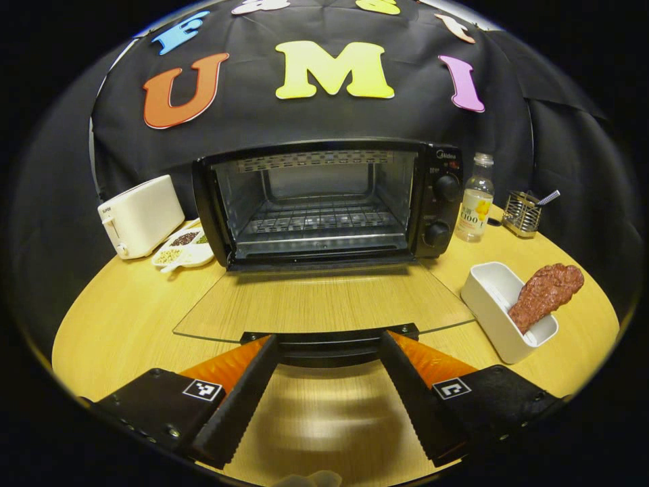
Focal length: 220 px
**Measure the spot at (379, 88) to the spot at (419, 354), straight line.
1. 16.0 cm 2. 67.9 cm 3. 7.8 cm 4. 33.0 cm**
2

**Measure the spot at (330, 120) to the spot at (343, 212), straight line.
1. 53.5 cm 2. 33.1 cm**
2

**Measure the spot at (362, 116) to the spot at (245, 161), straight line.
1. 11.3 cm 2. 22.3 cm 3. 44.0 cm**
3

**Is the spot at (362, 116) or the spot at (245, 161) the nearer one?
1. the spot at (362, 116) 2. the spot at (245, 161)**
2

